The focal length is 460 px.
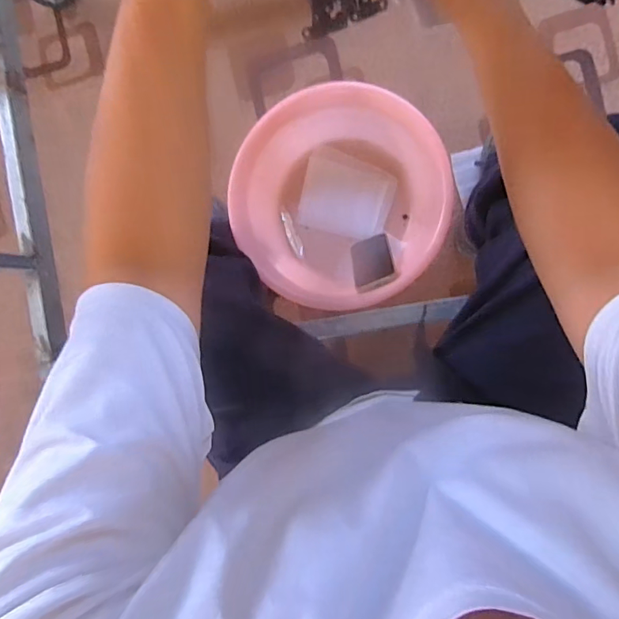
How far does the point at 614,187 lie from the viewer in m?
0.274

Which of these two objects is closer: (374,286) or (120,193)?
(120,193)

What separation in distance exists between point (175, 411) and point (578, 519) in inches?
7.62

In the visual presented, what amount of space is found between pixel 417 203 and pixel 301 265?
0.805 feet

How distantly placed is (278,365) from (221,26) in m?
0.792

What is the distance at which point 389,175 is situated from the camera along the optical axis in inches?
33.89

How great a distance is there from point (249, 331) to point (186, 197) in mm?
242

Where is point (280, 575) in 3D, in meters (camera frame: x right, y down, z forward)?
(-0.011, 0.104, 0.178)

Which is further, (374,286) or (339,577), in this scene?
(374,286)

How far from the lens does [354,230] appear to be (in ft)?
2.836

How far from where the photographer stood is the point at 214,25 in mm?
954

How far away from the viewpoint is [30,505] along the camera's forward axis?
0.177 meters

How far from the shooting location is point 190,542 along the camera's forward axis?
0.603ft

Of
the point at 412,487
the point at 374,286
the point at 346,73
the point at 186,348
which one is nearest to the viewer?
the point at 412,487

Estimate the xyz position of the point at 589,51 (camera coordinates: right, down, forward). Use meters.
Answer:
(0.484, -0.446, 0.790)

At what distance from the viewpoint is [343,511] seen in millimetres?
215

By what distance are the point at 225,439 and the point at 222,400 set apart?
0.126ft

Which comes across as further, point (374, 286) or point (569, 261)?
point (374, 286)

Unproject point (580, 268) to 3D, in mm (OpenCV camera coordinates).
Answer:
(167, -25, 283)

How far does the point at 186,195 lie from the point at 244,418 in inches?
10.73

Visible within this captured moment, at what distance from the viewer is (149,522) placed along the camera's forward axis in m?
0.189

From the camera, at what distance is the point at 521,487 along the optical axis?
0.730ft

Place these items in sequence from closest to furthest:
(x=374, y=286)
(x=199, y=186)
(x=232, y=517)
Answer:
(x=232, y=517) → (x=199, y=186) → (x=374, y=286)
